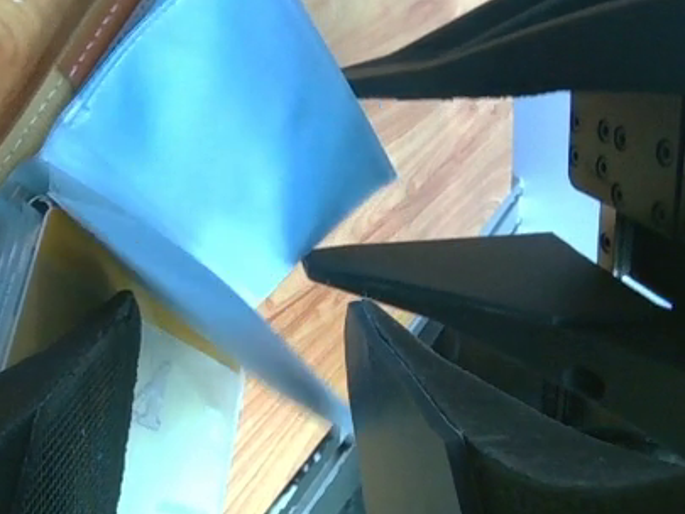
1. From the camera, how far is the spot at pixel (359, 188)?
202mm
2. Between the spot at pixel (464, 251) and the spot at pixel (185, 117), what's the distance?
94mm
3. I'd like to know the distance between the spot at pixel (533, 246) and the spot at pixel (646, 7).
84mm
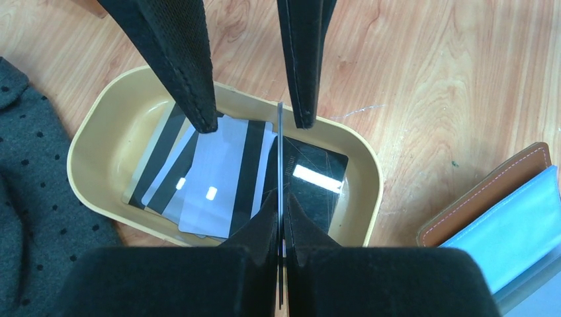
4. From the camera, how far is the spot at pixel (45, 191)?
204mm
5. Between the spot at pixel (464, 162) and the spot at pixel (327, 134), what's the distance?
112mm
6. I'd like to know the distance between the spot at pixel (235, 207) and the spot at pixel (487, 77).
228mm
